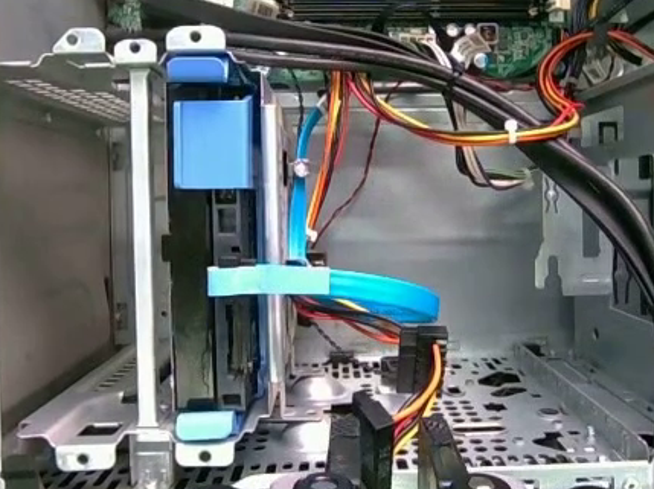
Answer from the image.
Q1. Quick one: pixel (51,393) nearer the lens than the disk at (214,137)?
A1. No.

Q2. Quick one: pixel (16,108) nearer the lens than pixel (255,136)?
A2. No.

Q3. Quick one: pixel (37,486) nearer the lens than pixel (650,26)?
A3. Yes.

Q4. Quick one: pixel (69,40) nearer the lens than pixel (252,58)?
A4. Yes.

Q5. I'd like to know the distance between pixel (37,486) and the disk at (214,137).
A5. About 0.110 metres apart.

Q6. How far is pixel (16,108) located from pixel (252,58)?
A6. I get 0.091 metres.

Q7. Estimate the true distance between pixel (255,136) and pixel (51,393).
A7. I get 0.139 metres.

